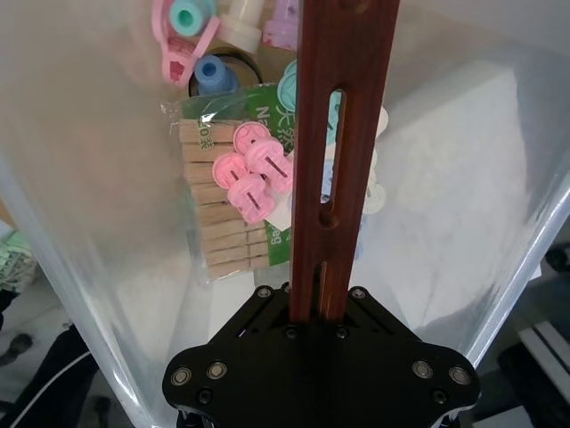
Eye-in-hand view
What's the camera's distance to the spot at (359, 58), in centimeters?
7.9 centimeters
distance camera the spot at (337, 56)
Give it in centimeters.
7.8 centimeters
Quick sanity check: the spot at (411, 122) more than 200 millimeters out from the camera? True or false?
True
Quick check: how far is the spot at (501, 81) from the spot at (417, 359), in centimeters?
28.7 centimeters
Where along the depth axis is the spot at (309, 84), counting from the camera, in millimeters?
81 millimeters
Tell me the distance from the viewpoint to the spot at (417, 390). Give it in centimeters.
10.2 centimeters
